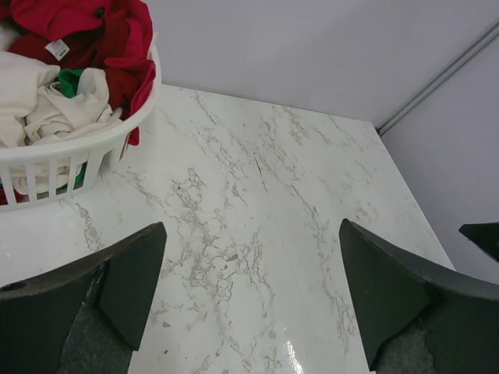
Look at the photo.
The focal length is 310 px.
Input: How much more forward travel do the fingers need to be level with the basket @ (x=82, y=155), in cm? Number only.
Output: 17.7
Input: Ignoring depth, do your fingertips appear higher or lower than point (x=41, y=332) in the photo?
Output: higher
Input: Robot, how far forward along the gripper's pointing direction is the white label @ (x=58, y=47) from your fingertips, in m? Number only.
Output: 0.323
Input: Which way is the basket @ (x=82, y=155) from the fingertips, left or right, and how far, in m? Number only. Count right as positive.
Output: -0.200
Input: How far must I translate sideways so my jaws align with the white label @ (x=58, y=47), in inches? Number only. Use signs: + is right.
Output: -10.2
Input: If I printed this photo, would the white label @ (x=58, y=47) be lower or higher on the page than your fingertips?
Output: higher
